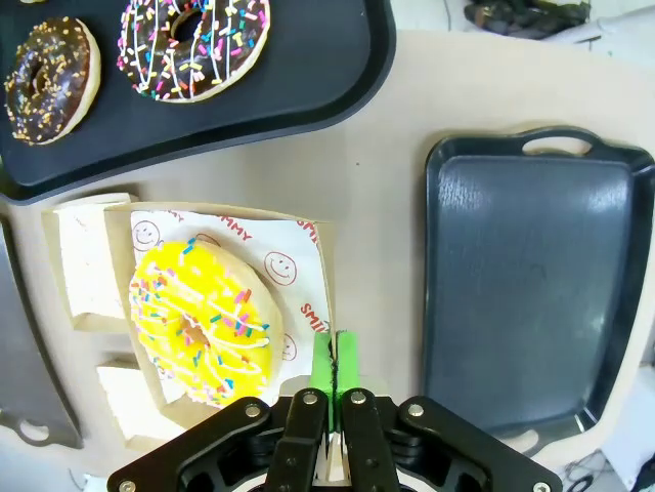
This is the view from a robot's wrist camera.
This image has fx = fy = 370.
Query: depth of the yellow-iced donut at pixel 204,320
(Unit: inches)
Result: 6.0 in
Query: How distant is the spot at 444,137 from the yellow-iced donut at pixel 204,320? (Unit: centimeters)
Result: 24.1 cm
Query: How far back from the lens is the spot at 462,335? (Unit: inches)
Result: 14.7 in
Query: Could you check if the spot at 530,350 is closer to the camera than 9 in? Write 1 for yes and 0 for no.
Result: 0
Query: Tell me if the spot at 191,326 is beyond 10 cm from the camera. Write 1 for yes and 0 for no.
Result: 1
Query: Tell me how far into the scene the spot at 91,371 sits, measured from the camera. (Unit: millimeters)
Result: 410 mm
